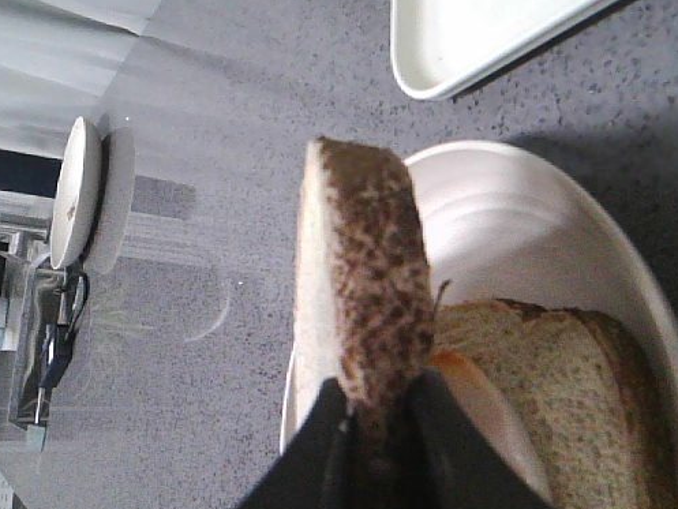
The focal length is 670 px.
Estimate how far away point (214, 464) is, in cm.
41.4
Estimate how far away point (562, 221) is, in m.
0.194
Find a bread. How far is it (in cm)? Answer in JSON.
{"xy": [577, 380], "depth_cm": 17.2}
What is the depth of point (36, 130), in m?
1.122
